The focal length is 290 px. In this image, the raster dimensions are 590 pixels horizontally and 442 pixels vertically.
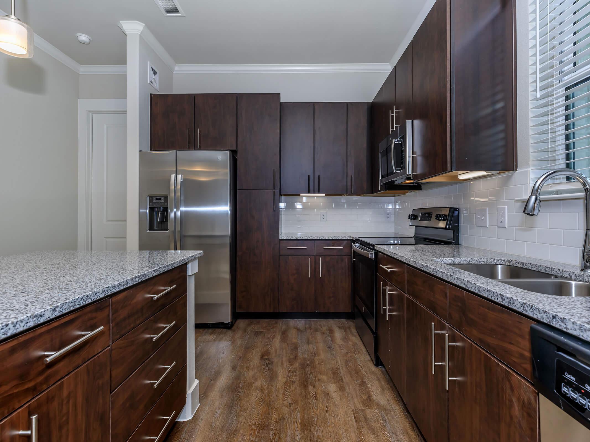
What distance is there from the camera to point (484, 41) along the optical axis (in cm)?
154

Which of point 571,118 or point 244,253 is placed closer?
point 571,118

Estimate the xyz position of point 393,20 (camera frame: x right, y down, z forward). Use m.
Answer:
(0.94, -1.90, 2.74)

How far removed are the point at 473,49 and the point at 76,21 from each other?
137 inches

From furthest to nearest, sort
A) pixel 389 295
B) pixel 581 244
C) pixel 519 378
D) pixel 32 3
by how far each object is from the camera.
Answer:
pixel 32 3
pixel 389 295
pixel 581 244
pixel 519 378

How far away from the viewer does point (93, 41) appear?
319 centimetres

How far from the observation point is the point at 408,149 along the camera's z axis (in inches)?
78.8

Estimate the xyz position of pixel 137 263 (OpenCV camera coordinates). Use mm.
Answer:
(-724, 195, 1385)

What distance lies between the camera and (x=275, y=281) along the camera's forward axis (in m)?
3.19

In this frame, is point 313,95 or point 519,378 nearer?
point 519,378

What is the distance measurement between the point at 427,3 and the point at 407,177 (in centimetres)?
163

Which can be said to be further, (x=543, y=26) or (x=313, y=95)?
(x=313, y=95)

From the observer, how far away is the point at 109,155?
3.73 metres

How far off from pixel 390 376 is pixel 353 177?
6.80ft

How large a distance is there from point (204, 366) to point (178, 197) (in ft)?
5.24

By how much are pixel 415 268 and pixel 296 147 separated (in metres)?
2.25

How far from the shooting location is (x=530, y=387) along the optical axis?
2.39ft

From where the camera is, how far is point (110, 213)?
12.3 feet

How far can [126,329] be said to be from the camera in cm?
106

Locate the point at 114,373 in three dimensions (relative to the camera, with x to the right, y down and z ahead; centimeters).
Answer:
(-60, 51, 100)

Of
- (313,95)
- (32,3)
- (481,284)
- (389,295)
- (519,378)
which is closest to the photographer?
(519,378)

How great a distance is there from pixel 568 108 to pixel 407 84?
3.35 ft

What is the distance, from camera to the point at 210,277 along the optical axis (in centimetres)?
302
